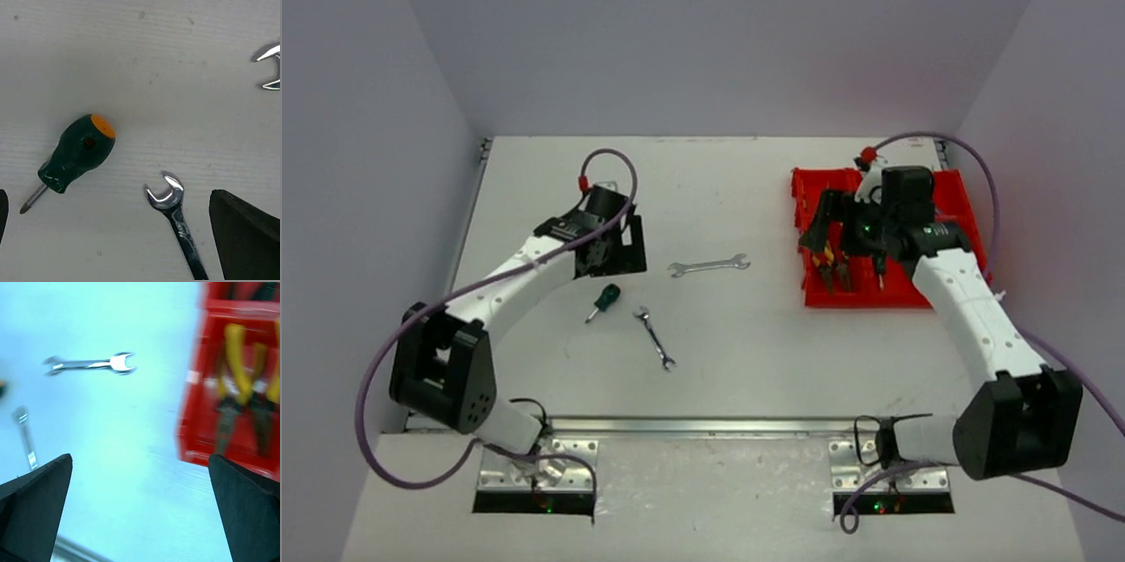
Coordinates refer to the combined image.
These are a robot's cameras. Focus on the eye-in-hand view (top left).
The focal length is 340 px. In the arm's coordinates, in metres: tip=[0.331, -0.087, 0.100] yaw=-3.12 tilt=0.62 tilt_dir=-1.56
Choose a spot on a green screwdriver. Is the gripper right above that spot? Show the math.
Green screwdriver: at (75, 155)
Where the gripper would land: (111, 152)
Gap right in the image ≈ -0.023 m
Gap up in the image ≈ 0.000 m
Image right, in the arm's axes = (cos(yaw), sin(yaw)) = (cos(-3.12), sin(-3.12)) = (-1.000, -0.022)
Image up, in the arm's axes = (-sin(yaw), cos(yaw)) = (0.022, -1.000)
Move = gap right * image right + gap up * image up = -0.023 * (-1.000, -0.022) + 0.000 * (0.022, -1.000) = (0.023, 0.001) m
Target = tip + move = (0.331, -0.087) + (0.023, 0.001) = (0.354, -0.086) m
Distance to move = sqrt(0.023^2 + 0.001^2) = 0.023 m
Lined up (within 0.02 m)? 0.023 >= 0.02, so no
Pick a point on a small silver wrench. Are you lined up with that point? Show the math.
Small silver wrench: at (188, 245)
Where the gripper would land: (111, 152)
Gap right in the image ≈ 0.060 m
Gap up in the image ≈ -0.084 m
Image right, in the arm's axes = (cos(yaw), sin(yaw)) = (cos(-3.12), sin(-3.12)) = (-1.000, -0.022)
Image up, in the arm's axes = (-sin(yaw), cos(yaw)) = (0.022, -1.000)
Move = gap right * image right + gap up * image up = 0.060 * (-1.000, -0.022) + (-0.084) * (0.022, -1.000) = (-0.062, 0.083) m
Target = tip + move = (0.331, -0.087) + (-0.062, 0.083) = (0.269, -0.004) m
Distance to move = sqrt((-0.062)^2 + 0.083^2) = 0.104 m
Lined up (within 0.02 m)? 0.104 >= 0.02, so no
